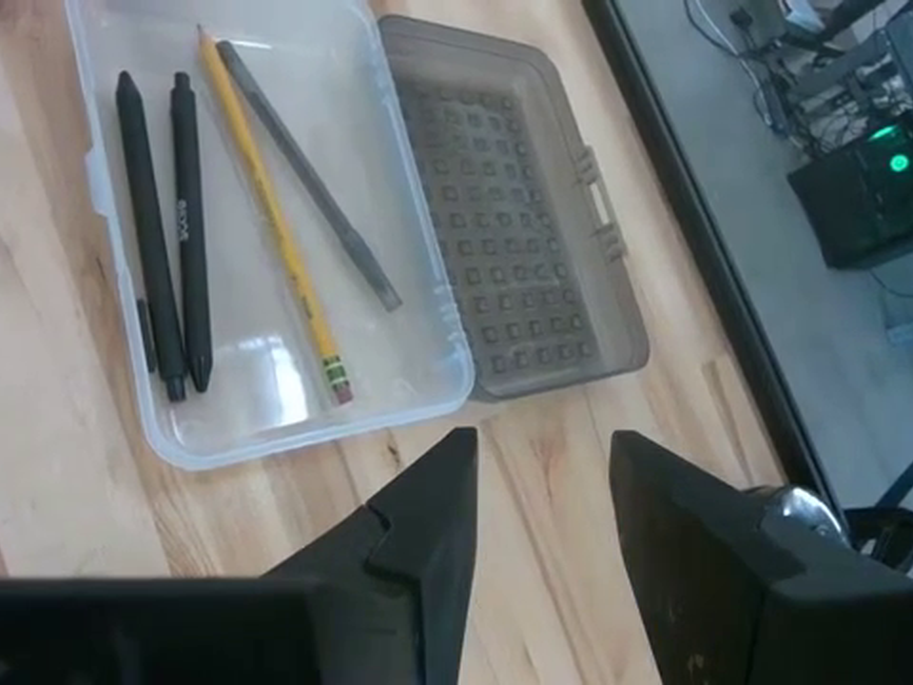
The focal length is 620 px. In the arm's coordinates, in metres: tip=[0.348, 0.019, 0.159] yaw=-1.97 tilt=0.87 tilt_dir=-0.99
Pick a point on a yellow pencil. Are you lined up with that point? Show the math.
Yellow pencil: at (278, 223)
Spot straight below the gripper: (270, 511)
Gap right in the picture ≈ -0.013 m
Gap up in the picture ≈ 0.125 m
Picture right, in the arm's axes = (cos(yaw), sin(yaw)) = (cos(-1.97), sin(-1.97)) = (-0.389, -0.921)
Picture up, in the arm's axes = (-sin(yaw), cos(yaw)) = (0.921, -0.389)
Move = gap right × picture right + gap up × picture up = -0.013 × (-0.389, -0.921) + 0.125 × (0.921, -0.389) = (0.120, -0.037) m
Target = tip + move = (0.348, 0.019) + (0.120, -0.037) = (0.468, -0.018) m
Distance to move = √(0.120² + (-0.037)²) = 0.126 m
Lined up (within 0.02 m)? 0.126 ≥ 0.02, so no
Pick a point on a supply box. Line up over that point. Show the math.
Supply box: at (290, 267)
Spot straight below the gripper: (270, 511)
Gap right in the picture ≈ -0.004 m
Gap up in the picture ≈ 0.106 m
Picture right, in the arm's axes = (cos(yaw), sin(yaw)) = (cos(-1.97), sin(-1.97)) = (-0.389, -0.921)
Picture up, in the arm's axes = (-sin(yaw), cos(yaw)) = (0.921, -0.389)
Move = gap right × picture right + gap up × picture up = -0.004 × (-0.389, -0.921) + 0.106 × (0.921, -0.389) = (0.099, -0.038) m
Target = tip + move = (0.348, 0.019) + (0.099, -0.038) = (0.447, -0.019) m
Distance to move = √(0.099² + (-0.038)²) = 0.106 m
Lined up already (within 0.02 m)? 0.106 ≥ 0.02, so no
